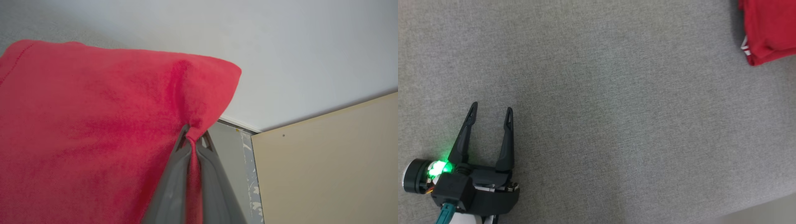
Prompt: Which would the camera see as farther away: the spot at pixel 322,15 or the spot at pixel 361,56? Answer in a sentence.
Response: The spot at pixel 361,56 is deeper.

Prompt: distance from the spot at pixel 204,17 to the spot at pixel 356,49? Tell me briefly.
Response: Somewhere around 36.8 centimetres.

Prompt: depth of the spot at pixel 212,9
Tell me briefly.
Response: Looks like 31.6 centimetres.

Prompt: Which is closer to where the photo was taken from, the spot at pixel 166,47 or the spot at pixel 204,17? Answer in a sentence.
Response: The spot at pixel 204,17 is nearer.

